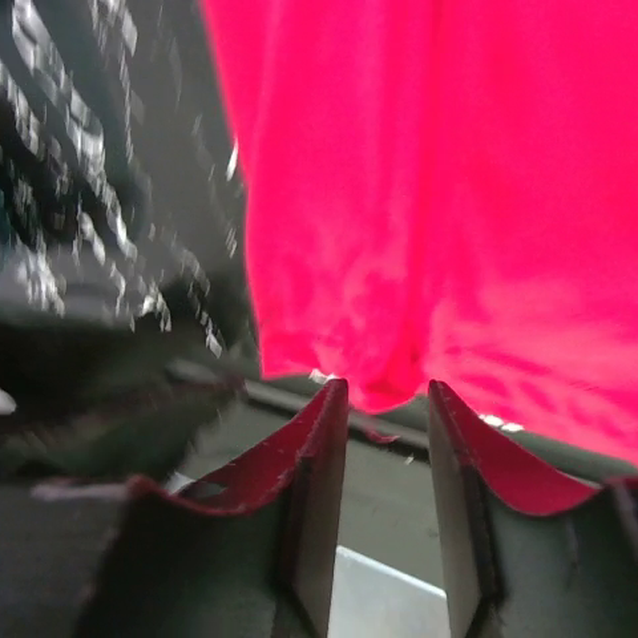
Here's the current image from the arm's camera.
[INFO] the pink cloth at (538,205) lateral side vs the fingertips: right
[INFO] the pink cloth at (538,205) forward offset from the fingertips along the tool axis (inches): 2.6
